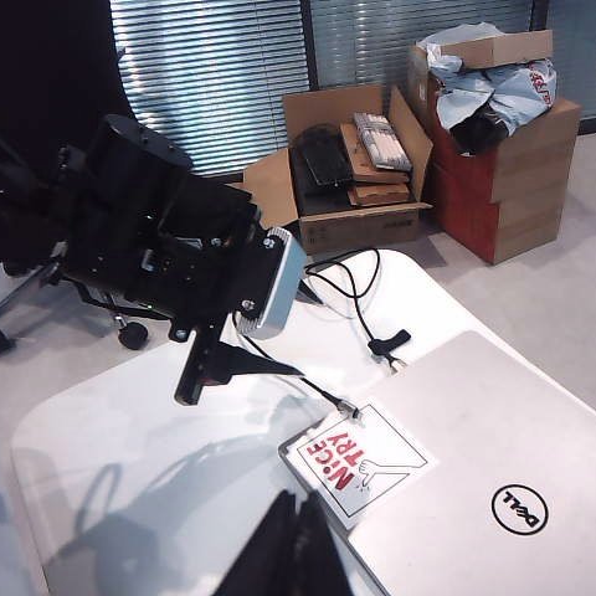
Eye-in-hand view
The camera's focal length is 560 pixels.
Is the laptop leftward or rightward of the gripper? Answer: I'm going with right.
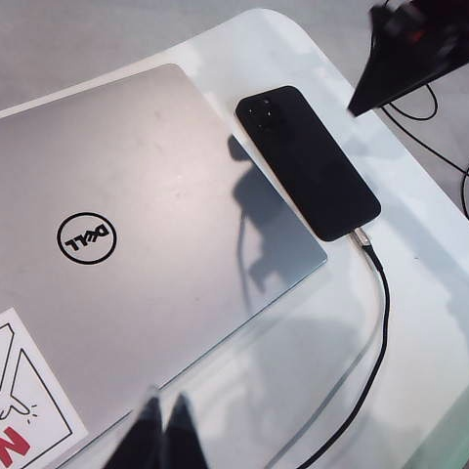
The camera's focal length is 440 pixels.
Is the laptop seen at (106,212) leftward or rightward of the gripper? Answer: I'm going with left.
